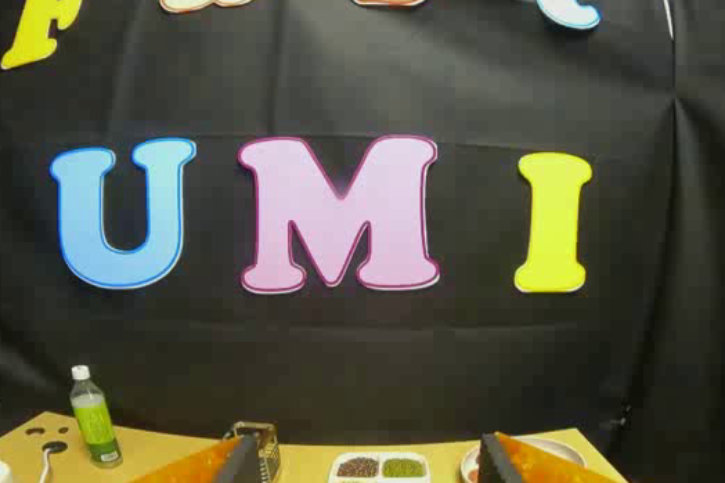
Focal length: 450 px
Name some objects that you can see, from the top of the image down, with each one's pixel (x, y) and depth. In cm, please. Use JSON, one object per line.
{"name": "blue letter", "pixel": [79, 175], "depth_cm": 79.1}
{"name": "yellow letter", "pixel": [556, 180], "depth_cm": 83.5}
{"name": "pink letter", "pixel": [386, 194], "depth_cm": 81.2}
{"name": "green bottle", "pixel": [89, 406], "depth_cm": 62.1}

